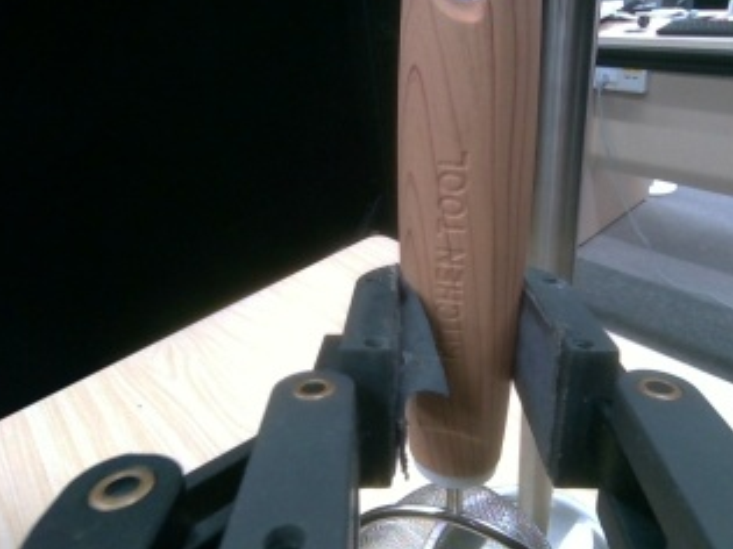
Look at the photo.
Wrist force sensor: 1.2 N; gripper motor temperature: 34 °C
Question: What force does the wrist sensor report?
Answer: 1.2 N

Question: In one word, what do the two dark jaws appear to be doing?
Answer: Gripping

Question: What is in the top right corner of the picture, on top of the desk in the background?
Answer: It is a dark keyboard, partly cut off by the edge of the picture.

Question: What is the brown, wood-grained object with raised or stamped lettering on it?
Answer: A kitchen tool's handle

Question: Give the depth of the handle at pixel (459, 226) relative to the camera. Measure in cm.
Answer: ~8.5 cm

